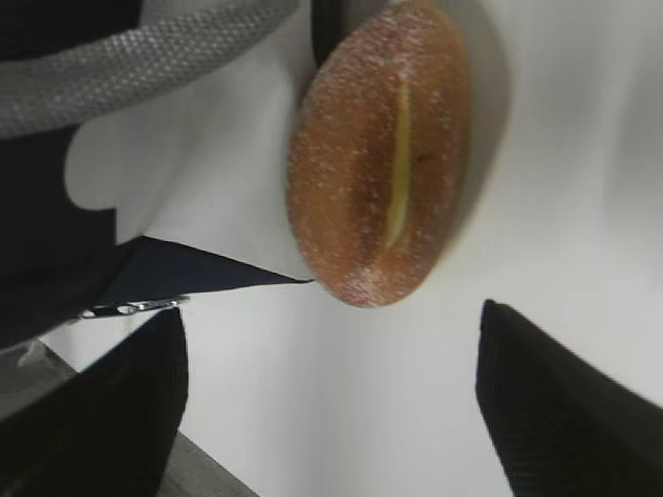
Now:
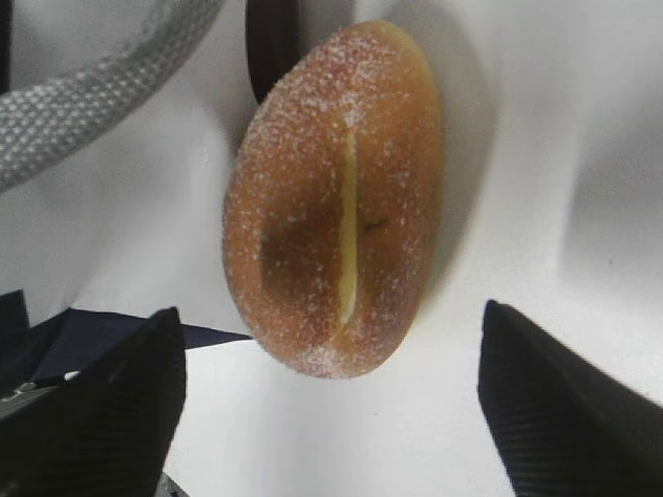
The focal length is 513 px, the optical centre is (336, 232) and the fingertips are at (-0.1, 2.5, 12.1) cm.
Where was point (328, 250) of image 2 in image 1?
[382, 180]
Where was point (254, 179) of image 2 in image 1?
[323, 120]
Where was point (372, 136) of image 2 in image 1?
[423, 87]
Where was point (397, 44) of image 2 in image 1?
[439, 18]
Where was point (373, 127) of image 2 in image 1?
[423, 80]
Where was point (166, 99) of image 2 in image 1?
[249, 50]
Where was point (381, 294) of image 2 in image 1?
[426, 216]
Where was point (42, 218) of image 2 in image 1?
[138, 145]
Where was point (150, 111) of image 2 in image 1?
[241, 60]
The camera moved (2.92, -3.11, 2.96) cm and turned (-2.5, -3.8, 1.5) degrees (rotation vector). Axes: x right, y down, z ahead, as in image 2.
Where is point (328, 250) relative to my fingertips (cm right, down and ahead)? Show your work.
In image 1: (382, 180)
Lens distortion: small
Without the rotation = (382, 180) rotated by (2.5, 3.8, -1.5) degrees = (415, 155)
Shift in y = 155 - 250 = -95 px
Pixels from centre = 155 - 232 = -77 px
Depth = (focal length * move down - pixels from centre * move ahead) / shift = (513 * (-3.11) - (-77) * 2.96) / (-95) = (-1595.43 - (-227.92)) / (-95) = -1367.51 / (-95) = 14.4 cm
Right of the camera = (x - centre x) * depth / focal length = (328 - 336) * 14.4 / 513 = -0.2 cm
Down from the camera = (y - centre y) * depth / focal length = (250 - 232) * 14.4 / 513 = 0.5 cm
Offset = (right, down, depth) - fingertips = (-0.2, 0.5, 14.4) - (-0.1, 2.5, 12.1) = (-0.1, -2.0, 2.3) cm
Between the fingers? no
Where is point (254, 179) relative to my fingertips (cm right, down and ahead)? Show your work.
In image 1: (323, 120)
Lens distortion: small
Without the rotation = (323, 120) rotated by (2.5, 3.8, -1.5) degrees = (354, 96)
Shift in x = 354 - 254 = 100 px
Pixels from centre = 354 - 336 = 18 px
Depth = (focal length * move right - pixels from centre * move ahead) / shift = (513 * 2.92 - 18 * 2.96) / 100 = (1497.96 - 53.28) / 100 = 1444.68 / 100 = 14.4 cm
Right of the camera = (x - centre x) * depth / focal length = (254 - 336) * 14.4 / 513 = -2.3 cm
Down from the camera = (y - centre y) * depth / focal length = (179 - 232) * 14.4 / 513 = -1.5 cm
Offset = (right, down, depth) - fingertips = (-2.3, -1.5, 14.4) - (-0.1, 2.5, 12.1) = (-2.2, -4.0, 2.3) cm
Between the fingers? no
